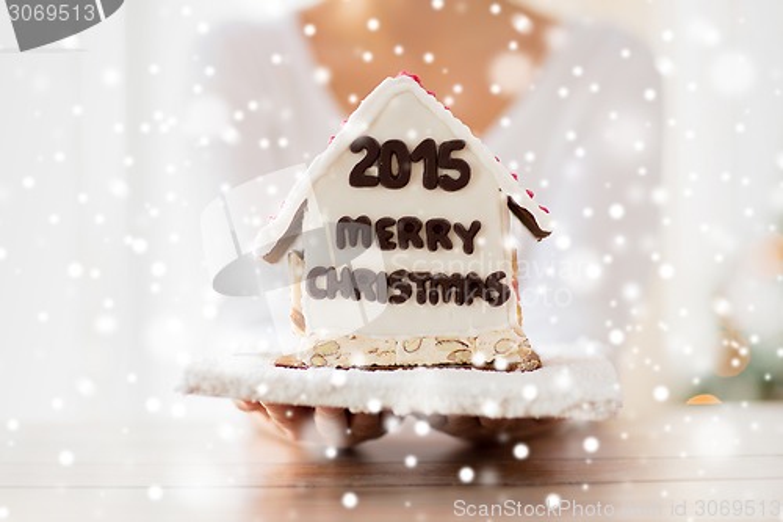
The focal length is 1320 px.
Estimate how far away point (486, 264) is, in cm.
83.6
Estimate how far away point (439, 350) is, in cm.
82.5
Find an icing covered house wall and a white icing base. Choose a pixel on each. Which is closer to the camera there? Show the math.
Icing covered house wall: at (403, 239), depth ≈ 83.1 cm
White icing base: at (422, 386), depth ≈ 73.8 cm
Compare the depths: 73.8 < 83.1
Answer: white icing base
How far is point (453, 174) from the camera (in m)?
0.835
